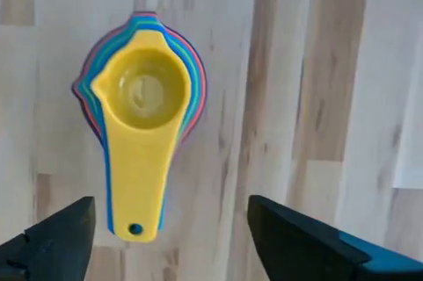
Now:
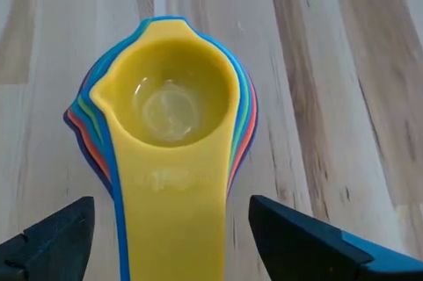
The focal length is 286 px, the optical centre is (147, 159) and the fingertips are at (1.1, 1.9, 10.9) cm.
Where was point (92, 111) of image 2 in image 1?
[93, 96]
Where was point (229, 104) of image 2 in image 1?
[182, 103]
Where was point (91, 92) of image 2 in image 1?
[92, 85]
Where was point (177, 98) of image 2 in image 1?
[151, 82]
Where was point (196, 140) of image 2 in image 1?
[157, 126]
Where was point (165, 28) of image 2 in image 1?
[147, 38]
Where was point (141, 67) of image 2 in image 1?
[128, 63]
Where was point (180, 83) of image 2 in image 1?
[154, 74]
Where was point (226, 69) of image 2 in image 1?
[184, 76]
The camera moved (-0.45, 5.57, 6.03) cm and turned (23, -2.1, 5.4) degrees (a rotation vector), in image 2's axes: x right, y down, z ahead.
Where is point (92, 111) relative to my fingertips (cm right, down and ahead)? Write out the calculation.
Match in image 1: (93, 96)
Lens distortion: small
Corrected for the turn = (93, 96) rotated by (-23, 2.1, -5.4) degrees = (104, 217)
Shift in y = 217 - 111 = 106 px
Pixels from centre = 217 - 159 = 58 px
Depth = (focal length · move down - pixels from centre · move ahead) / shift = (286 · 5.57 - 58 · 6.03) / 106 = (1593.02 - 349.74) / 106 = 1243.28 / 106 = 11.7 cm
Right of the camera = (x - centre x) · depth / focal length = (92 - 147) · 11.7 / 286 = -2.2 cm
Down from the camera = (y - centre y) · depth / focal length = (111 - 159) · 11.7 / 286 = -2.0 cm
Offset = (right, down, depth) - fingertips = (-2.2, -2.0, 11.7) - (1.1, 1.9, 10.9) = (-3.3, -3.9, 0.8) cm
Would the fingertips close on that exact spot? no
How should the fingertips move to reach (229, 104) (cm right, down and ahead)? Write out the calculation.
Match in image 1: (182, 103)
Lens distortion: small
Corrected for the turn = (182, 103) rotated by (-23, 2.1, -5.4) degrees = (193, 216)
Shift in y = 216 - 104 = 112 px
Pixels from centre = 216 - 159 = 57 px
Depth = (focal length · move down - pixels from centre · move ahead) / shift = (286 · 5.57 - 57 · 6.03) / 112 = (1593.02 - 343.71) / 112 = 1249.31 / 112 = 11.2 cm
Right of the camera = (x - centre x) · depth / focal length = (229 - 147) · 11.2 / 286 = 3.2 cm
Down from the camera = (y - centre y) · depth / focal length = (104 - 159) · 11.2 / 286 = -2.2 cm
Offset = (right, down, depth) - fingertips = (3.2, -2.2, 11.2) - (1.1, 1.9, 10.9) = (2.1, -4.1, 0.3) cm
Would the fingertips close on that exact spot? no
